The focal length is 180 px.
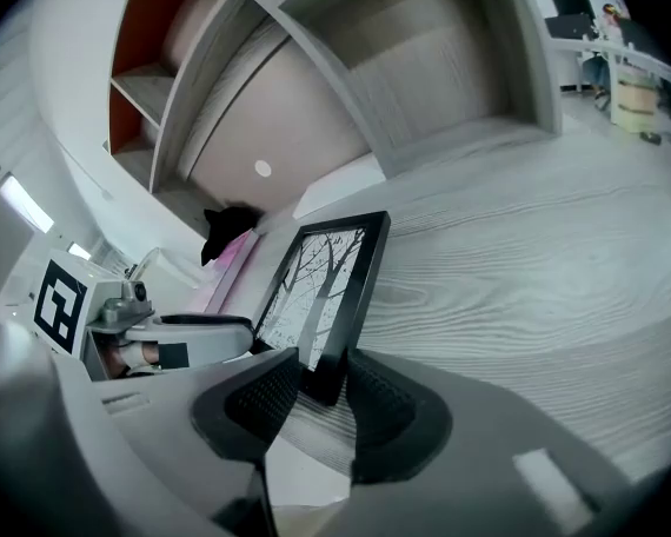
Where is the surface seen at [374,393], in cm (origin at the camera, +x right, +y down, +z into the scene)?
(2.0, 6.1, 7.6)

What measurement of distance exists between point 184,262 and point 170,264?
37.8cm

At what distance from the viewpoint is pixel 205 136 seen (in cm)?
32.2

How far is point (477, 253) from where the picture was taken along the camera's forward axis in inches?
4.44

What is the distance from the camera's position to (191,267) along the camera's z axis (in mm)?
1301

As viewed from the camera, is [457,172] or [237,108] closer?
[457,172]

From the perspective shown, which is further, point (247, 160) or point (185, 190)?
point (185, 190)

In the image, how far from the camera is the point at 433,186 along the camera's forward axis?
178 mm

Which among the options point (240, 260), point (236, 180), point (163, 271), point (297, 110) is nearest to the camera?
point (297, 110)

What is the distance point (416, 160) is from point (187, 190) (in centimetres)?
68.1

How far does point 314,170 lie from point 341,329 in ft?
1.254

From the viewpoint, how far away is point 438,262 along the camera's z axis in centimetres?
12.9

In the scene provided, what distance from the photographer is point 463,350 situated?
0.287 ft

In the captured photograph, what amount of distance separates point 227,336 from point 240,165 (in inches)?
18.34

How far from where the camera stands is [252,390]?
60 mm

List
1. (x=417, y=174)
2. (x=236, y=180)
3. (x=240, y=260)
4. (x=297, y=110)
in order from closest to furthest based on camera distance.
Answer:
(x=417, y=174), (x=297, y=110), (x=240, y=260), (x=236, y=180)

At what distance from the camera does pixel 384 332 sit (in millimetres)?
122

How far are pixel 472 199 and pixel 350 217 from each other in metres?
0.120

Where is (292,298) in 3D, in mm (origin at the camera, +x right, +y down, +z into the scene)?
(-37, 26, 149)

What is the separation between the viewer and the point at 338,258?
14.5 cm

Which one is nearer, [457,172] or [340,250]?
[340,250]

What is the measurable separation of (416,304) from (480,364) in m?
0.057

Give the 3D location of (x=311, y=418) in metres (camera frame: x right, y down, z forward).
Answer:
(-0.017, 0.112, 0.110)
